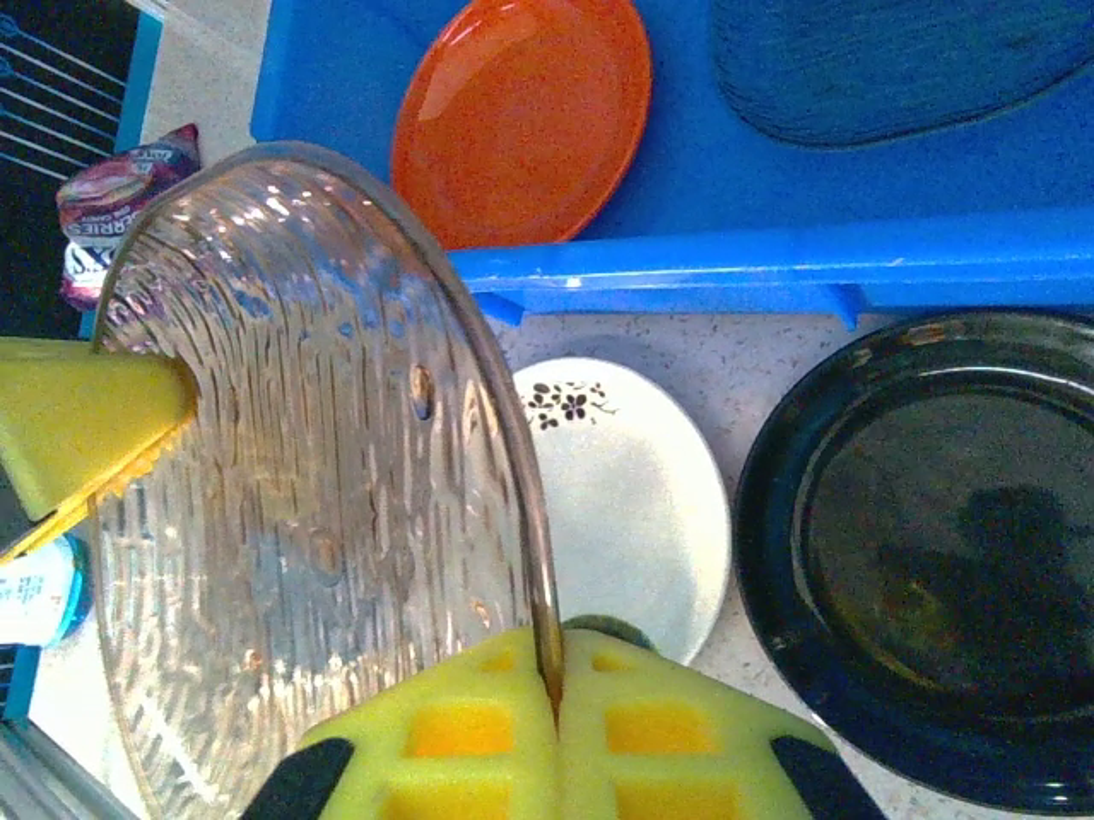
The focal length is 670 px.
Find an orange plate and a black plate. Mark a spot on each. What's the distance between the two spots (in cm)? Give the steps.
Orange plate: pixel (525, 103), depth ≈ 33.5 cm
Black plate: pixel (917, 494), depth ≈ 22.6 cm
Difference in the image plane ≈ 23.0 cm
Depth difference = 33.5 − 22.6 = 10.9 cm
Straight-line distance = √(difference in the image plane² + depth difference²) = √(23.0² + 10.9²) = 25.5 cm
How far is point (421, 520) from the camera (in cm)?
13.0
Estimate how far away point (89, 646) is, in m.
0.535
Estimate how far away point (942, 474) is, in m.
0.223
